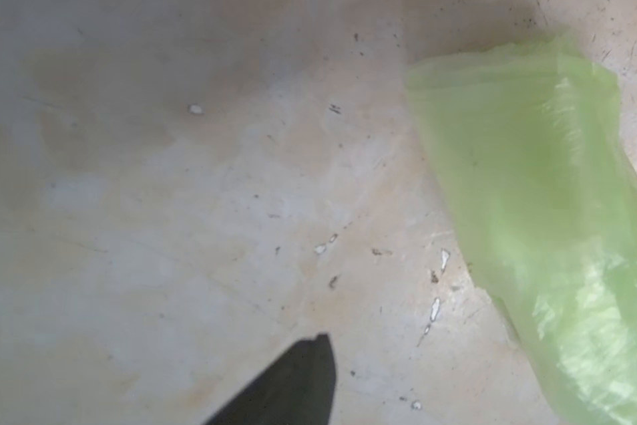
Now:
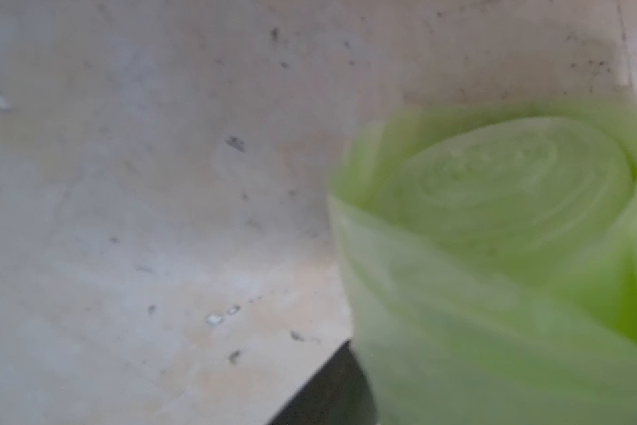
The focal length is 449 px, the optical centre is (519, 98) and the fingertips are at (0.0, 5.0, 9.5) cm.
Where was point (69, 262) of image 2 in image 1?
[225, 221]
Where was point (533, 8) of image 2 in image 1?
out of view
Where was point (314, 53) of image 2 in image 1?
[378, 43]
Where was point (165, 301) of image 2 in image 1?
[287, 240]
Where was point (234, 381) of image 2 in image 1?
[333, 305]
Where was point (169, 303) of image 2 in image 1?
[289, 242]
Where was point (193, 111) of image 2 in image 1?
[310, 93]
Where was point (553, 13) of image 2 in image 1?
out of view
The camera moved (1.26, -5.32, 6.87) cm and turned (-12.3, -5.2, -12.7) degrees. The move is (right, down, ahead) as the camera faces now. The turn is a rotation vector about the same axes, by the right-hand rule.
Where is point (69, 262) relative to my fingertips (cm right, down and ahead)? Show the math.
Match in image 1: (225, 221)
Lens distortion: small
Corrected for the turn = (225, 221) rotated by (12.3, 5.2, 12.7) degrees = (277, 61)
Disparity in x = 277 - 69 = 208 px
Pixels from centre = 277 - 519 = -242 px
Depth = (focal length · move right - pixels from centre · move ahead) / disparity = (449 · 1.26 - (-242) · 6.87) / 208 = (565.74 - (-1662.54)) / 208 = 2228.28 / 208 = 10.7 cm
Right of the camera ≈ -10.8 cm
Down from the camera ≈ 3.6 cm
Offset = (right, down, depth) - fingertips = (-10.8, 3.6, 10.7) - (0.0, 5.0, 9.5) = (-10.8, -1.4, 1.2) cm
If I closed now, would that point be between the fingertips? no
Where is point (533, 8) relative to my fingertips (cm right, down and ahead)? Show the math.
Match in image 1: out of view, so can't triangulate
Depth ≈ 8.6 cm
Right of the camera = (x - centre x) · depth / focal length = (533 - 519) · 8.6 / 449 = 0.3 cm
Down from the camera = (y - centre y) · depth / focal length = (8 - 98) · 8.6 / 449 = -1.7 cm
Offset = (right, down, depth) - fingertips = (0.3, -1.7, 8.6) - (0.0, 5.0, 9.5) = (0.3, -6.7, -0.9) cm
If I closed now, would that point be between the fingertips? no
